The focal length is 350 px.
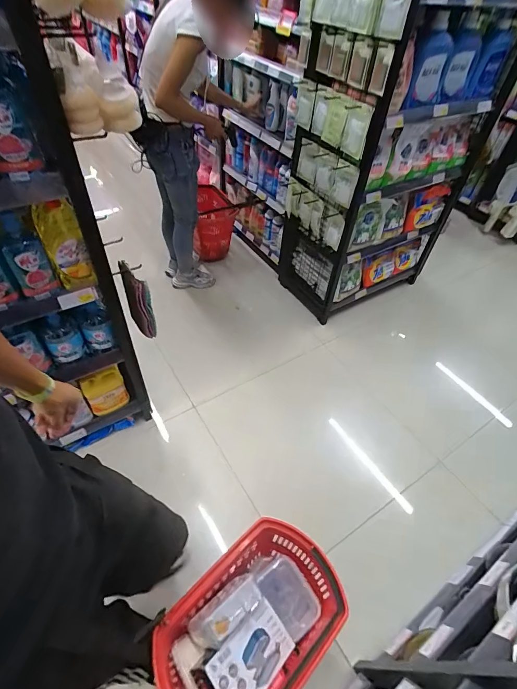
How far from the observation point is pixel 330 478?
66.29 inches

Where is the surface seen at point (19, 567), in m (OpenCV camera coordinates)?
(-0.224, 0.209, 0.328)

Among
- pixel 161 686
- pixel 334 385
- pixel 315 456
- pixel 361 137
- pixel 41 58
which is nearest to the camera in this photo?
pixel 41 58

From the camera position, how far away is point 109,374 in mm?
1364

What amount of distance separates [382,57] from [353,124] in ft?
0.739

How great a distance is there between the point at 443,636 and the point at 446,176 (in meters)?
2.005

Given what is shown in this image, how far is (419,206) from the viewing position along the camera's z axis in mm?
1944

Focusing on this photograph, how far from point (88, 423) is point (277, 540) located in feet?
2.882

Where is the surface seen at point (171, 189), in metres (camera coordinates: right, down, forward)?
(-0.449, -0.795, 1.808)

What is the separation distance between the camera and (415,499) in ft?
5.025

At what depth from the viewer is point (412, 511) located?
1505 mm

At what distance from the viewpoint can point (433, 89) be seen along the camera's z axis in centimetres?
147.1

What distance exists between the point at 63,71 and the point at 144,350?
46.15 inches

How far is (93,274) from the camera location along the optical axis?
1016 mm

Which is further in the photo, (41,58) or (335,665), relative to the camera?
(335,665)

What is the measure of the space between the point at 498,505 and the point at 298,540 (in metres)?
0.936

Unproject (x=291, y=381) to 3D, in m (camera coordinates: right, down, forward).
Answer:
(0.182, 0.205, 1.936)

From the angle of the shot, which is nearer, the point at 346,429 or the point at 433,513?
the point at 433,513

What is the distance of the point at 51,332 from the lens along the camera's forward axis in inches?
43.02

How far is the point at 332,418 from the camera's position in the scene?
6.097 feet

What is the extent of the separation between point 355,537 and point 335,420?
595mm

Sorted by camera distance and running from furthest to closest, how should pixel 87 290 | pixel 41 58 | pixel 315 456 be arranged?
pixel 315 456
pixel 87 290
pixel 41 58

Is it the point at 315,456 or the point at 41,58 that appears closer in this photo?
the point at 41,58
